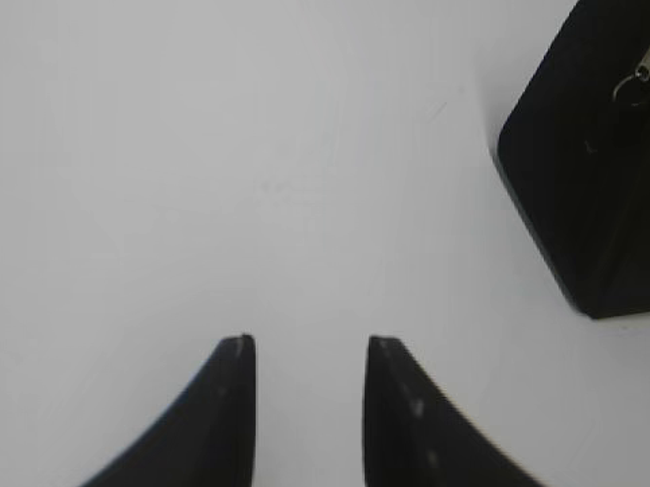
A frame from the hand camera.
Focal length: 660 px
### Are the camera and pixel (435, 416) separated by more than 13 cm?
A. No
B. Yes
A

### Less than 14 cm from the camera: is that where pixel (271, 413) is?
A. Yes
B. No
B

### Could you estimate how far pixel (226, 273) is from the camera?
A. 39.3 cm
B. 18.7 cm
A

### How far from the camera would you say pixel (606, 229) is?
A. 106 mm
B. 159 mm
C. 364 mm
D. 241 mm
C

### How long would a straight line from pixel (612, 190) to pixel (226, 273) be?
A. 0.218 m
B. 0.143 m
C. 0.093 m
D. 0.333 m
A

